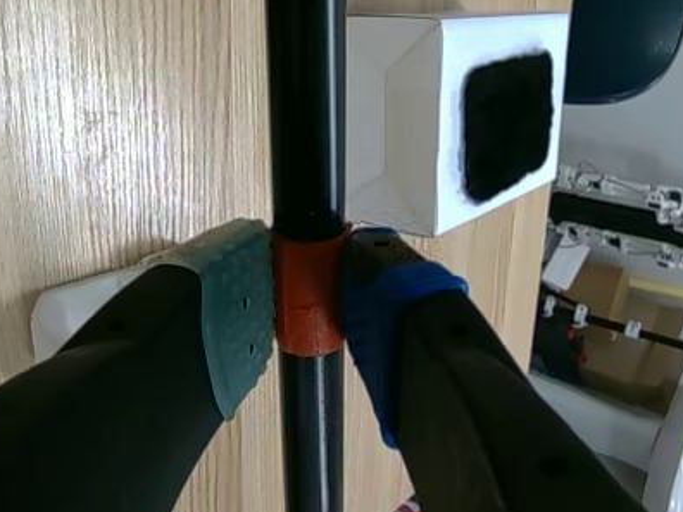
Give me the depth of the spot at (247, 440).
A. 1.1 metres
B. 0.7 metres
C. 0.4 metres
C.

Please identify which of the spot at (597, 211) and the spot at (350, 190) is nearest the camera.
A. the spot at (350, 190)
B. the spot at (597, 211)
A.

Determine whether the spot at (99, 421) is positioned at a distance of less than 0.1 metres from the camera.
A. No
B. Yes
B.

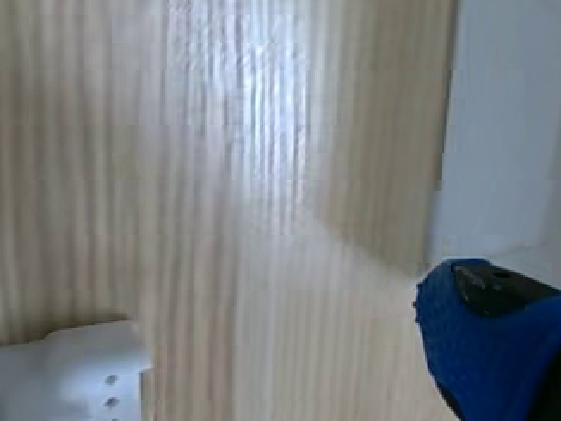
Give me the depth of the spot at (90, 275). Report lengths in metres. Roughly is fine.
0.2 metres

Please identify which of the spot at (367, 292) and the spot at (95, 411) is nearest the camera.
A. the spot at (95, 411)
B. the spot at (367, 292)
A.

Determine whether the spot at (81, 409) is positioned at a distance of less than 0.3 metres from the camera.
A. Yes
B. No
A.

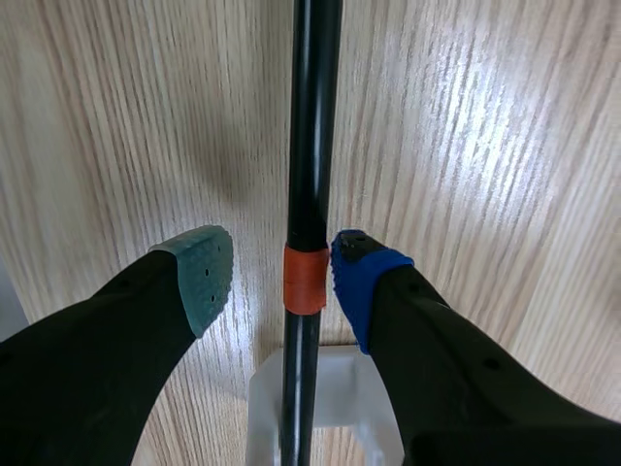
Give me the depth of the spot at (512, 56).
A. 0.1 metres
B. 0.6 metres
C. 0.3 metres
D. 0.2 metres
A.

Please identify which of the spot at (450, 261) and the spot at (317, 111) is nearest the camera.
A. the spot at (450, 261)
B. the spot at (317, 111)
B.

Determine whether the spot at (163, 41) is positioned at a distance of less than 0.06 metres from the camera.
A. No
B. Yes
A.

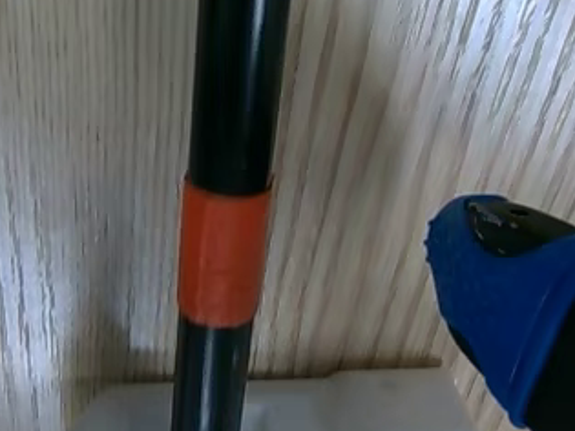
Please identify which of the spot at (307, 344) and the spot at (360, 84) is nearest the camera.
A. the spot at (360, 84)
B. the spot at (307, 344)
A.

Determine whether the spot at (26, 13) is positioned at a distance of less than 0.2 metres from the camera.
A. No
B. Yes
B.

